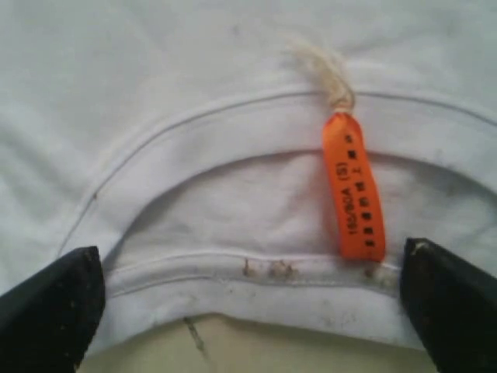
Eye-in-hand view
1. Reading the picture like a line of English text, which of the orange neck tag at x=353, y=186 or the ribbed collar at x=233, y=272 would you reach first?
the ribbed collar
2. Which word wrongly describes where the ribbed collar at x=233, y=272 is relative to the orange neck tag at x=353, y=186, left or right?
right
